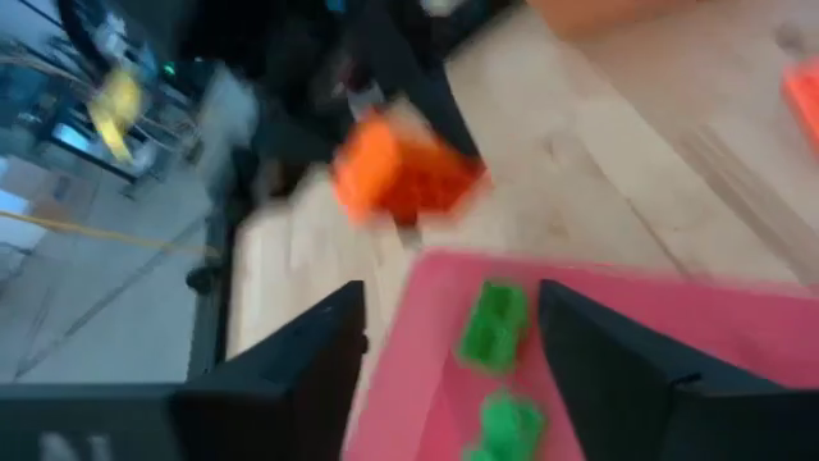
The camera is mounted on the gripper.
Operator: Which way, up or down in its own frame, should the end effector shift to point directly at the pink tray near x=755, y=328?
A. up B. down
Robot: B
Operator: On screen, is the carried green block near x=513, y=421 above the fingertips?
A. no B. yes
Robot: A
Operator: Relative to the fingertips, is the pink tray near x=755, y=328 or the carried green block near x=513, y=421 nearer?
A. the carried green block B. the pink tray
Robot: A
